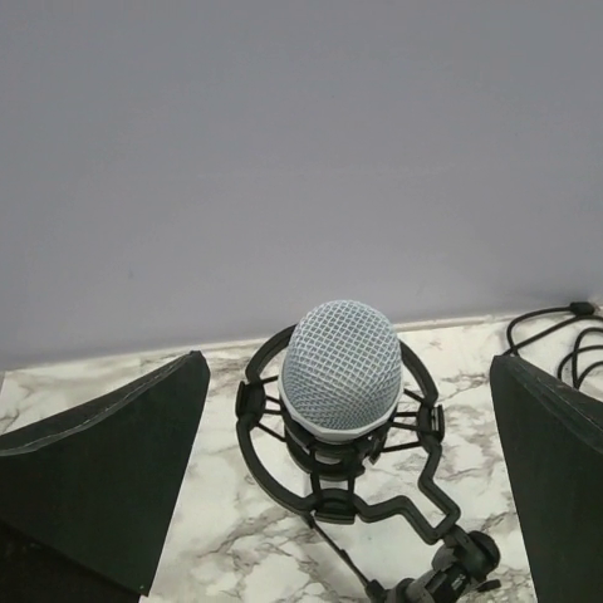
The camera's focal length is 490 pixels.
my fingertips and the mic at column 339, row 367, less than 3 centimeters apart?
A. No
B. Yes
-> B
